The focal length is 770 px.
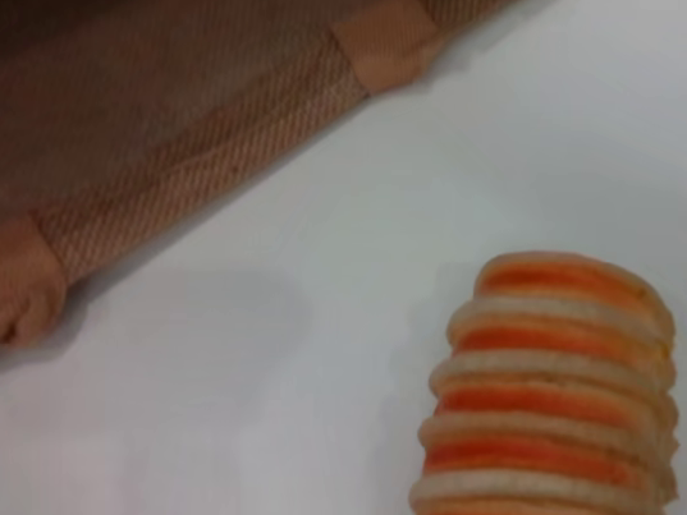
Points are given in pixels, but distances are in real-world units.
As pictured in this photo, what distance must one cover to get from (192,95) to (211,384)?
0.358 ft

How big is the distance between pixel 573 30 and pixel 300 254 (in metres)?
0.144

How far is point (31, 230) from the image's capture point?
0.247 m

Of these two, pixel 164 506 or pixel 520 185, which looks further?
pixel 520 185

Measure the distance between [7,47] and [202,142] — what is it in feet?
0.288

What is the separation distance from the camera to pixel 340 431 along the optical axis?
226 millimetres

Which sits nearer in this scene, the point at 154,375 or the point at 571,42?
the point at 154,375

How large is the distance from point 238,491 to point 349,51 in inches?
6.39

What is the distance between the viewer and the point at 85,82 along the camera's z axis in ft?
0.936

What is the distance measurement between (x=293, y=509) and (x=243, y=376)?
0.042 metres

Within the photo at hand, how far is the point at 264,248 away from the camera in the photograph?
10.12 inches

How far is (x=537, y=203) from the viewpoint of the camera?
262 millimetres

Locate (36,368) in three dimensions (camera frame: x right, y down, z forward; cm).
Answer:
(-9.3, 3.4, 23.9)

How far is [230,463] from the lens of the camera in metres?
0.223

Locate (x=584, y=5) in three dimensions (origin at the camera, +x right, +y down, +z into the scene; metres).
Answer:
(0.096, -0.101, 0.309)

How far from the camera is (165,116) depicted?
0.278 m

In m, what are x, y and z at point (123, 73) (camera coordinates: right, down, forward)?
(-0.081, -0.068, 0.288)

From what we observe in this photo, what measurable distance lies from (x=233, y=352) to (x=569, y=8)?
0.628 feet

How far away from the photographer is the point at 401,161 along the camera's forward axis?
10.74 inches

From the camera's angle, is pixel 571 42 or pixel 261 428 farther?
pixel 571 42

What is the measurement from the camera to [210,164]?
268mm
